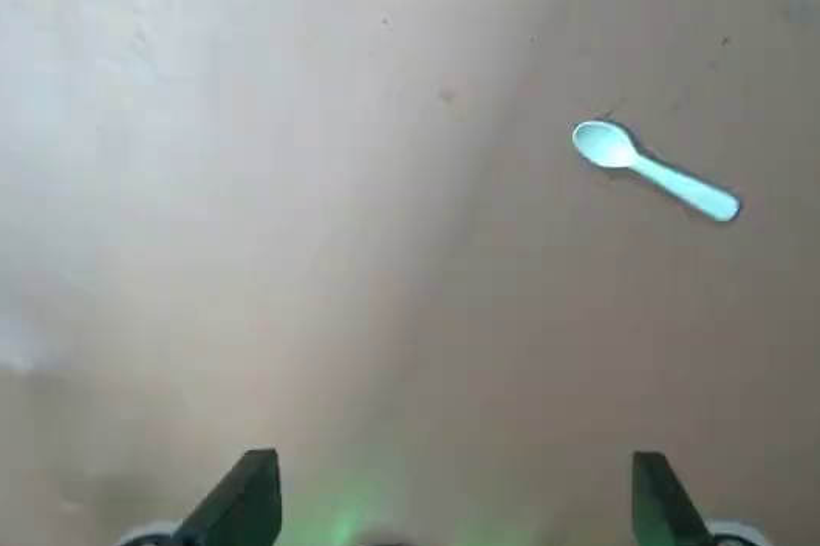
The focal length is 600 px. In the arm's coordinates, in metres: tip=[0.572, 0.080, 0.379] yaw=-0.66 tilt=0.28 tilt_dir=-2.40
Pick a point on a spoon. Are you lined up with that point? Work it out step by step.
Spoon: pixel (604, 141)
Going straight down, the gripper lands at: (505, 141)
Offset right in the image ≈ 0.083 m
Offset up in the image ≈ 0.000 m
Image right, in the arm's axes = (cos(yaw), sin(yaw)) = (cos(-0.66), sin(-0.66)) = (0.790, -0.613)
Image up, in the arm's axes = (-sin(yaw), cos(yaw)) = (0.613, 0.790)
Move = offset right * image right + offset up * image up = 0.083 * (0.790, -0.613) + 0.000 * (0.613, 0.790) = (0.066, -0.051) m
Target = tip + move = (0.572, 0.080) + (0.066, -0.051) = (0.638, 0.029) m
Length of the move = sqrt(0.066^2 + (-0.051)^2) = 0.083 m
Lined up (within 0.02 m)? 0.083 >= 0.02, so no
